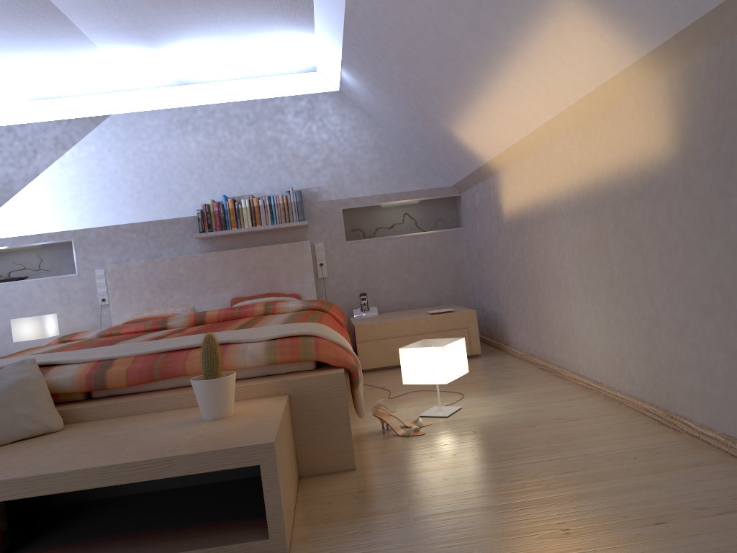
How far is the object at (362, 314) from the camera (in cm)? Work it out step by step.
Opposite edges: (353, 313), (377, 311)
True size ≈ 19.8 cm
Size in pixels = sqrt((377 - 353)^2 + (313 - 311)^2) = 24 px
Focal length ≈ 640 px
Depth = focal length * true size / size in pixels = 640 * 19.8 / 24 = 528.0 cm
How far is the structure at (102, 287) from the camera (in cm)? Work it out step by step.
Opposite edges: (99, 269), (104, 304)
True size ≈ 28.9 cm
Size in pixels = sqrt((104 - 99)^2 + (304 - 269)^2) = 35 px
Depth = focal length * true size / size in pixels = 640 * 28.9 / 35 = 528.5 cm
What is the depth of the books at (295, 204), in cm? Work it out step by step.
Opposite edges: (293, 191), (298, 221)
True size ≈ 24.9 cm
Size in pixels = sqrt((298 - 293)^2 + (221 - 191)^2) = 30 px
Depth = focal length * true size / size in pixels = 640 * 24.9 / 30 = 531.2 cm
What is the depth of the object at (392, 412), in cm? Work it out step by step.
Opposite edges: (374, 404), (429, 425)
True size ≈ 26.0 cm
Size in pixels = sqrt((429 - 374)^2 + (425 - 404)^2) = 59 px
Depth = focal length * true size / size in pixels = 640 * 26.0 / 59 = 282.0 cm
